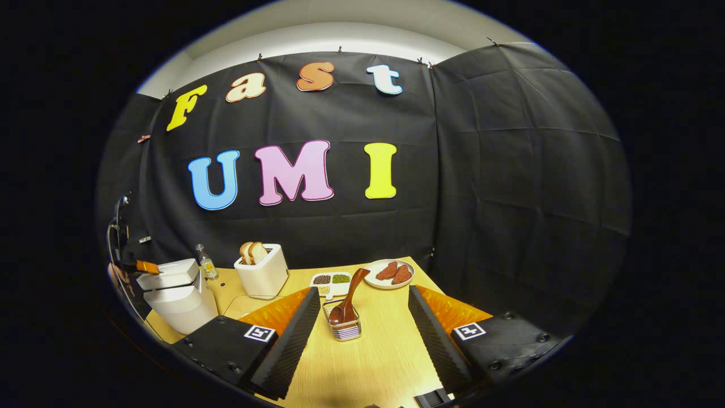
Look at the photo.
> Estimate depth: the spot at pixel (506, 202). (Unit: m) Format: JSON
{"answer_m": 0.611}
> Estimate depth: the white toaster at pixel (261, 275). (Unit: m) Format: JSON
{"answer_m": 0.471}
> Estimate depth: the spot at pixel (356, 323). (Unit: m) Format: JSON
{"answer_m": 0.326}
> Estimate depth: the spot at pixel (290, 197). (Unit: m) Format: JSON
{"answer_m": 0.765}
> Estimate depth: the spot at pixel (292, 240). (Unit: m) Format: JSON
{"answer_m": 0.797}
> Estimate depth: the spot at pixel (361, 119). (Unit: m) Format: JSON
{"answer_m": 0.789}
